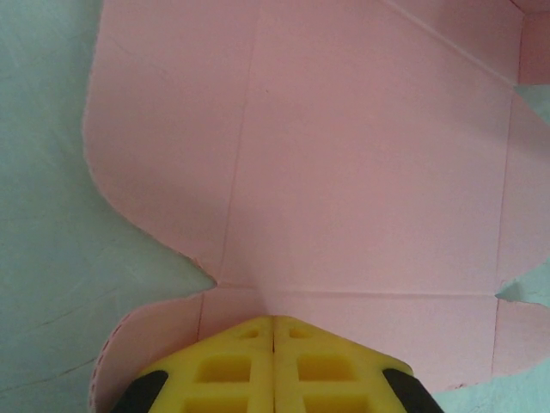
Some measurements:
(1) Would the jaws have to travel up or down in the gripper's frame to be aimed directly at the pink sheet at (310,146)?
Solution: up
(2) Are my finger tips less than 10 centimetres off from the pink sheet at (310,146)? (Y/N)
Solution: Y
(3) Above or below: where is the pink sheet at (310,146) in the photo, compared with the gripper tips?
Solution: above
